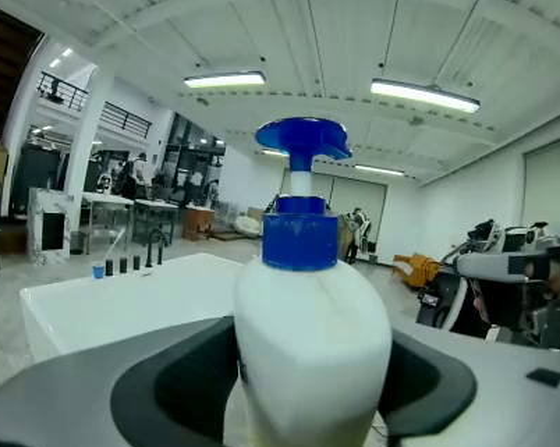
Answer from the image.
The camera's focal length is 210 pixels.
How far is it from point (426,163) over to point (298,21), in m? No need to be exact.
around 3.95 m
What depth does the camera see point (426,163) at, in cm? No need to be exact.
around 388 cm
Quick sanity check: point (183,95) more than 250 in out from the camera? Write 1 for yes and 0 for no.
0
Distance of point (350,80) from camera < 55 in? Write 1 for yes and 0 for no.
0
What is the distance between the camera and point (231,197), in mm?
around 6220 mm
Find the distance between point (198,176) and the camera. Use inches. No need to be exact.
around 243 in
